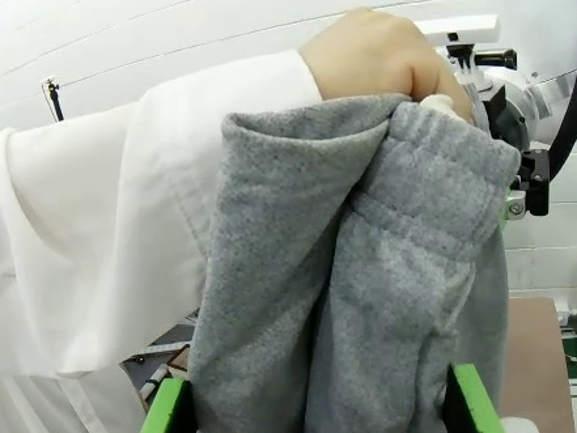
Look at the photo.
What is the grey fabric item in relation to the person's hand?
The grey fabric hangs below the hand that is holding it up.
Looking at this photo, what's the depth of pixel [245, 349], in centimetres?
Approx. 13.3 cm
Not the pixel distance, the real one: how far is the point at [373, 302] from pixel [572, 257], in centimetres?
Approx. 192.8 cm
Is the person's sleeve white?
Yes, it is white.
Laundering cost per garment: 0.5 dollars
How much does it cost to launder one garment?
0.5 dollars
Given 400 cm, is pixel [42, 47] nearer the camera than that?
Yes
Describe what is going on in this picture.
A person in a white long-sleeved top is holding up a grey fabric garment in front of the camera. Two bright green-tipped gripper fingers reach in from the bottom edge. Behind them are a white wall and some mechanical equipment.
